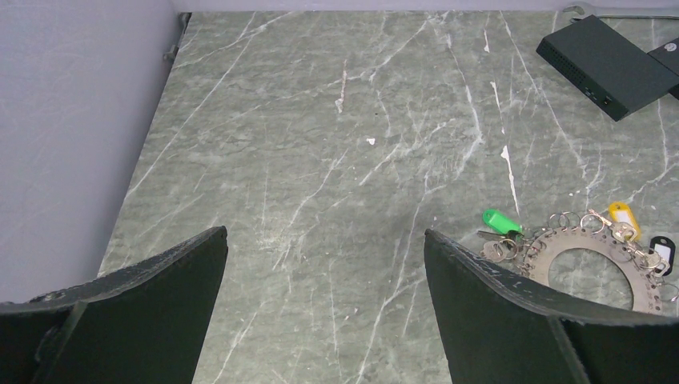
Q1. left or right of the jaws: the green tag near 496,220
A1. I'd say right.

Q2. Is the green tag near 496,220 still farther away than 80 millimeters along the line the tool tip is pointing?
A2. Yes.

